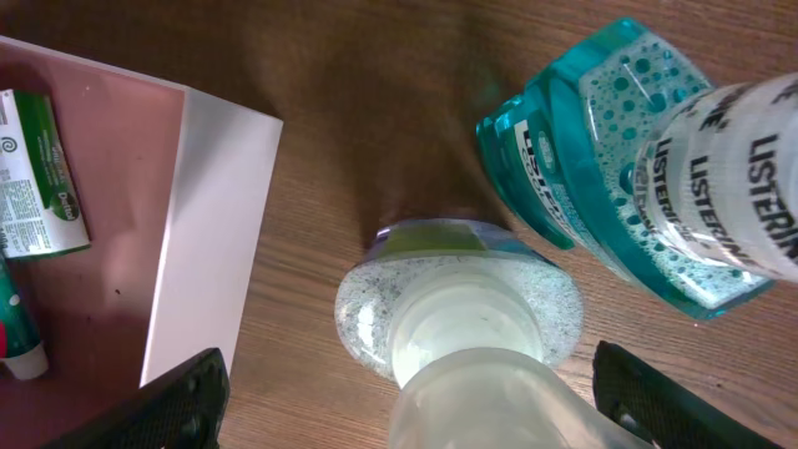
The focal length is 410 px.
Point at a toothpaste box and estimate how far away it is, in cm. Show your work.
Location: (43, 228)
Endpoints: (44, 96), (44, 255)
Apparent size = 255 - 96 = 159 px
Actual size ≈ 8.6 cm
Distance = focal length * actual size / apparent size = 410 * 8.6 / 159 = 22.2 cm
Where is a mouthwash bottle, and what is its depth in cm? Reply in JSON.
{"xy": [716, 168], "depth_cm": 5.9}
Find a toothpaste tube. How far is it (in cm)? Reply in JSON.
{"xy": [23, 356], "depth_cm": 23.2}
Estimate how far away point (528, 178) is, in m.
0.155
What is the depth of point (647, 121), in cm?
8.5
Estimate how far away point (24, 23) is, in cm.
22.6
